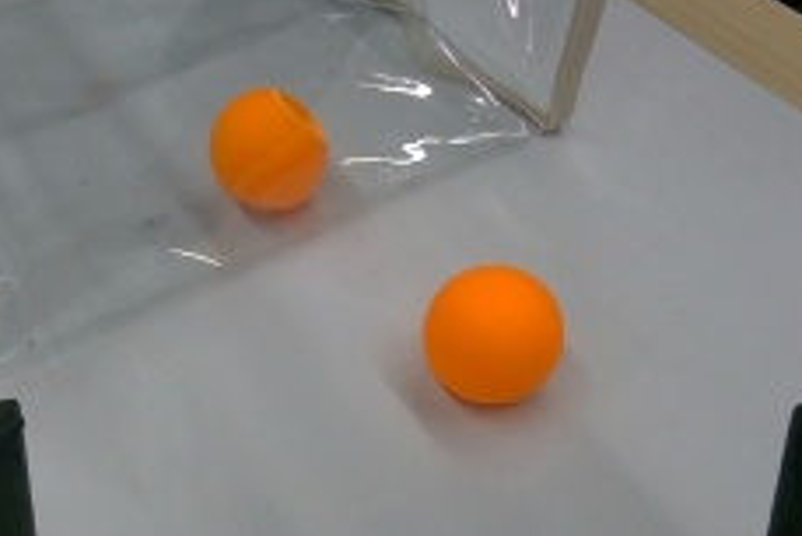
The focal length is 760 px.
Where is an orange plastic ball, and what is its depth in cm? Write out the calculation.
Location: (492, 320)
Opposite edges: (425, 334), (562, 334)
Size in pixels = 562 - 425 = 137 px
Physical size ≈ 3.7 cm
Distance from the camera = focal length × physical size / size in pixels = 760 × 3.7 / 137 = 20.5 cm
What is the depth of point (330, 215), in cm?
27.3
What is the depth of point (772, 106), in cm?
31.1
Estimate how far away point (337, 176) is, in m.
0.28
